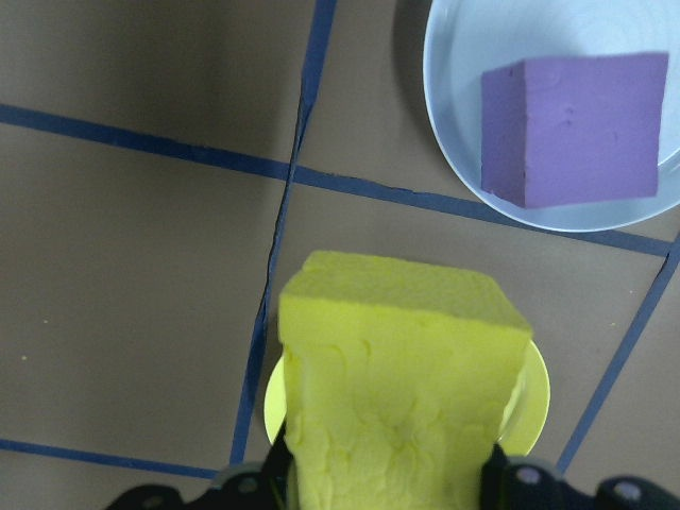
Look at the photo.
If something struck the purple block at (572, 122) on its right as seen in the photo, would the purple block at (572, 122) move toward the edge or the middle of the frame?
A) the middle B) the edge
A) the middle

Picture this frame reflected across its horizontal center line. On which side of the purple block at (572, 122), right or left, does the yellow foam block at (405, 351) land?
A) left B) right
A) left

